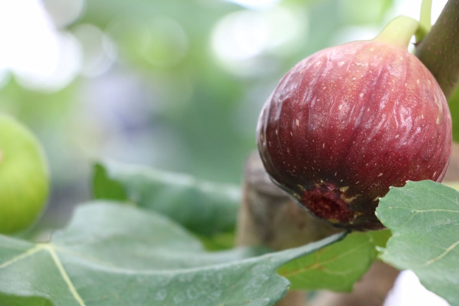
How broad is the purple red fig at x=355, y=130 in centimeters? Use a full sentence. In reality, the purple red fig at x=355, y=130 is 4.5 centimeters wide.
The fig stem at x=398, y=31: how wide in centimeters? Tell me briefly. Measured across, the fig stem at x=398, y=31 comes to 0.8 centimeters.
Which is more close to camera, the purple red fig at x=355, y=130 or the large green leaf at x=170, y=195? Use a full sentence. Measured from the camera, the closer of the purple red fig at x=355, y=130 and the large green leaf at x=170, y=195 is the purple red fig.
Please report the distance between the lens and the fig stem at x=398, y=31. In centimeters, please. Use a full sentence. By my estimate, the fig stem at x=398, y=31 is 19.0 centimeters from the camera.
